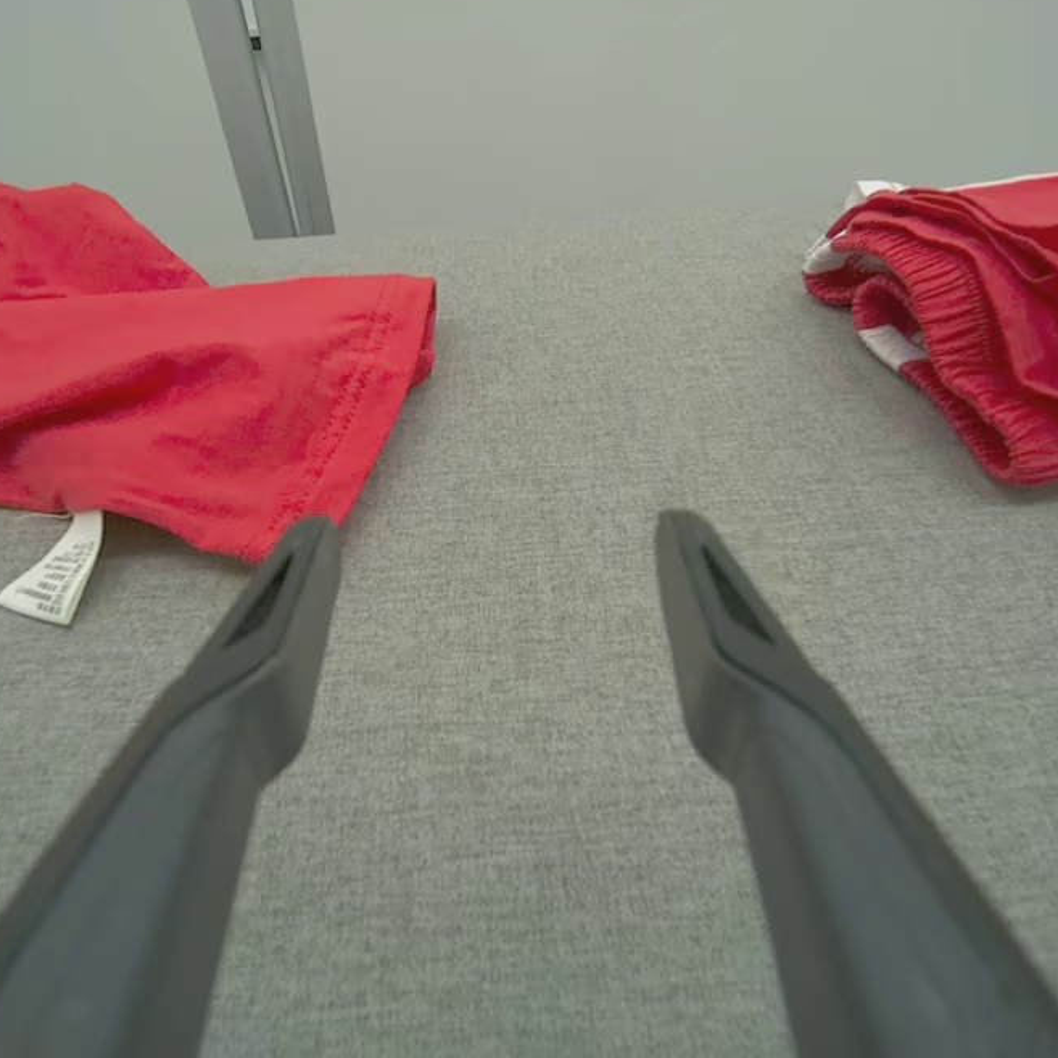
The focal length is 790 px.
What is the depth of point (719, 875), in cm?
14.6
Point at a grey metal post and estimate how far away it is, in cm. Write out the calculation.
Position in the image: (235, 60)
Edges: (209, 73), (302, 56)
Size in the image = √((302 − 209)² + (73 − 56)²) = 95 px
True size ≈ 7.6 cm
Distance from the camera = focal length × true size / size in the image = 790 × 7.6 / 95 = 63.2 cm
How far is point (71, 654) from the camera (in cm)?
19.2
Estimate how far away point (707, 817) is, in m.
0.154
